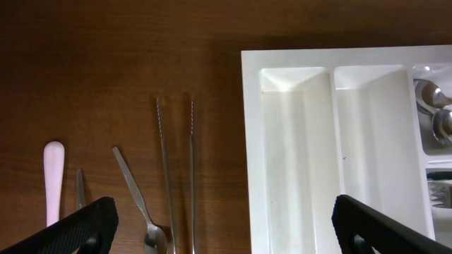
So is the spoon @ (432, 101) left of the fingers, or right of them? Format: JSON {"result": "right"}
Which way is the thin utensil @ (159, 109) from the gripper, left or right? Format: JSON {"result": "left"}
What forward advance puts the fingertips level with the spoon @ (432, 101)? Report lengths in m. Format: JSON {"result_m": 0.179}
